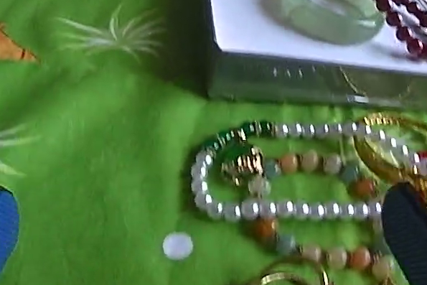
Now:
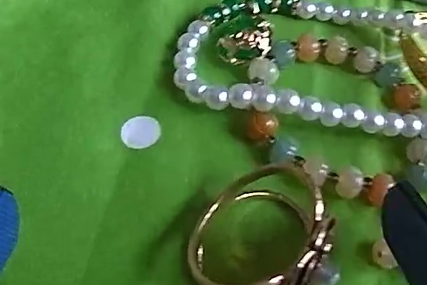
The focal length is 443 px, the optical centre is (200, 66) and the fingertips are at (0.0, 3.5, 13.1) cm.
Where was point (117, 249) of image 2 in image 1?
out of view
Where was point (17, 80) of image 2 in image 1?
[66, 218]
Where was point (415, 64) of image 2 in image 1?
[370, 161]
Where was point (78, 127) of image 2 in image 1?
[127, 249]
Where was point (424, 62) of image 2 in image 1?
[376, 157]
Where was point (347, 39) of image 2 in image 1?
[316, 150]
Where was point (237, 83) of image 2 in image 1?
[244, 199]
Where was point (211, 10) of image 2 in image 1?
[210, 141]
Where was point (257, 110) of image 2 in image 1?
[263, 218]
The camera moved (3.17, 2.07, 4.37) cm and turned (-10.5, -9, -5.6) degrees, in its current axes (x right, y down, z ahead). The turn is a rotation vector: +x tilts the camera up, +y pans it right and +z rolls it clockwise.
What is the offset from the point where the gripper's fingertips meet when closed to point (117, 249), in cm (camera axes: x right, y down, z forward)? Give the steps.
In image 1: out of view, so can't triangulate
Depth by eye ≈ 11.5 cm
Right of the camera ≈ -2.3 cm
Down from the camera ≈ 5.1 cm
From the fingertips = (right, down, depth) - fingertips = (-2.3, 5.1, 11.5) - (0.0, 3.5, 13.1) = (-2.3, 1.6, -1.6) cm
Would closing now pinch that exact spot? maybe
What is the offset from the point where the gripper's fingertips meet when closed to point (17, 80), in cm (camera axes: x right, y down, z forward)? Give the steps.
In image 1: (66, 218)
Lens distortion: large, but it mostly cancels out here
With the camera's turn undone = (66, 218) rotated by (10.5, 9, 5.6) degrees = (134, 119)
Parallax in x = 134 - 17 = 117 px
Pixels from centre = 134 - 200 = -66 px
Depth = (focal length · move right - pixels from centre · move ahead) / parallax = (443 · 3.17 - (-66) · 4.37) / 117 = (1404.31 - (-288.42)) / 117 = 1692.73 / 117 = 14.5 cm
Right of the camera ≈ -6.3 cm
Down from the camera ≈ 0.5 cm
From the fingertips = (right, down, depth) - fingertips = (-6.3, 0.5, 14.5) - (0.0, 3.5, 13.1) = (-6.3, -3.0, 1.4) cm
Would closing now pinch that exact spot? no
